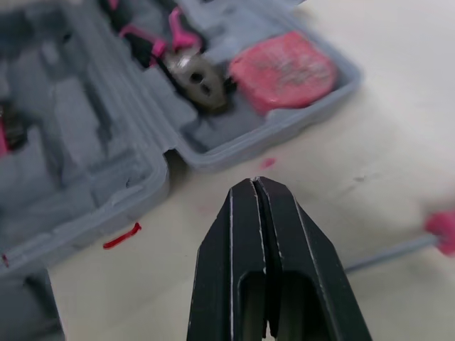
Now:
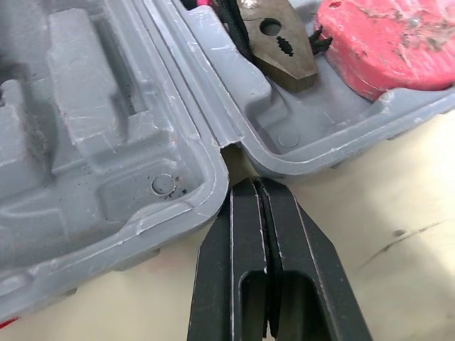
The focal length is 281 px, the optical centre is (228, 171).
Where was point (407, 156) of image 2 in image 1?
[299, 148]
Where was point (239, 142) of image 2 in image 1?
[174, 148]
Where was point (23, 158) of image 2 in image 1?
[43, 172]
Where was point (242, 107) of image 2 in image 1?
[178, 127]
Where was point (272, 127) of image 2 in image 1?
[203, 138]
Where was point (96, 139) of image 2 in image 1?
[87, 156]
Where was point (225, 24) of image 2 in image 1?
[166, 78]
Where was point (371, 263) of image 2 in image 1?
hidden
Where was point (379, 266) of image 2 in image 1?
hidden
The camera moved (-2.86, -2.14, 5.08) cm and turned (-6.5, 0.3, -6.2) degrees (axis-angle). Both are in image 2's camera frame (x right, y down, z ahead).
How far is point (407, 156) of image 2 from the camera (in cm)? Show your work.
Same point in image 1: (299, 148)
Lens distortion: small
With the camera's turn undone = (299, 148) rotated by (6.5, -0.3, 6.2) degrees = (302, 123)
Shift in x = 302 - 407 = -105 px
Pixels from centre = 302 - 228 = 74 px
Depth = (focal length · move right - pixels from centre · move ahead) / shift = (281 · (-2.86) - 74 · 5.08) / (-105) = (-803.66 - 375.92) / (-105) = -1179.58 / (-105) = 11.2 cm
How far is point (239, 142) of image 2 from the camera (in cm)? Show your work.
Same point in image 1: (174, 148)
Lens distortion: small
With the camera's turn undone = (174, 148) rotated by (6.5, -0.3, 6.2) degrees = (176, 110)
Shift in x = 176 - 239 = -63 px
Pixels from centre = 176 - 228 = -52 px
Depth = (focal length · move right - pixels from centre · move ahead) / shift = (281 · (-2.86) - (-52) · 5.08) / (-63) = (-803.66 - (-264.16)) / (-63) = -539.5 / (-63) = 8.6 cm
